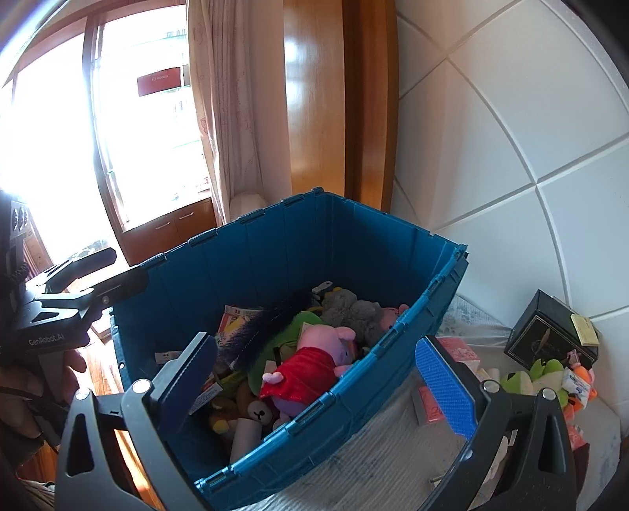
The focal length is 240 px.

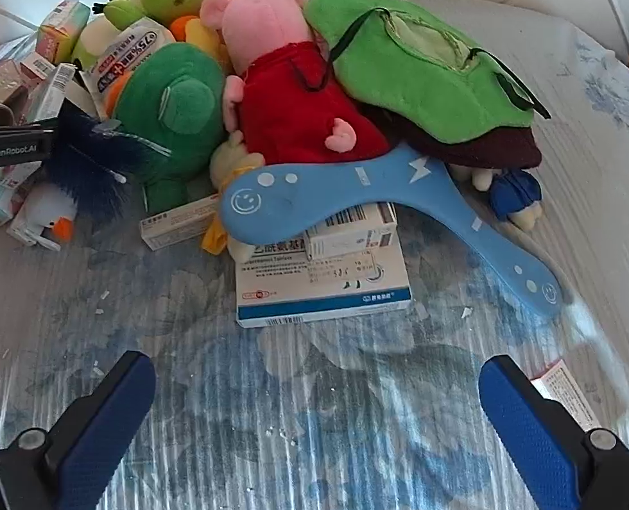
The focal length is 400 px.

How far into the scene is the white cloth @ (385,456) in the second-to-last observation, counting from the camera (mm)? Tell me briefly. Close to 364 mm.
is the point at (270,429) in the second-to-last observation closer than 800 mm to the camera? yes
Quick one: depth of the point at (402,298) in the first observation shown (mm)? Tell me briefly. Depth: 571 mm.
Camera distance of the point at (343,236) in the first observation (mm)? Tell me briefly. Looks like 642 mm.
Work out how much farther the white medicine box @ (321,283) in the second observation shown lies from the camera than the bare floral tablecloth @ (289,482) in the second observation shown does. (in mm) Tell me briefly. Roughly 47 mm farther from the camera.
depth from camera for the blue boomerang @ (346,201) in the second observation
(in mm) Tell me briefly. 257 mm from the camera.
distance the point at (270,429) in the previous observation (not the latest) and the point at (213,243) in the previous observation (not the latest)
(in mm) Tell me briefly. Estimated: 381 mm.
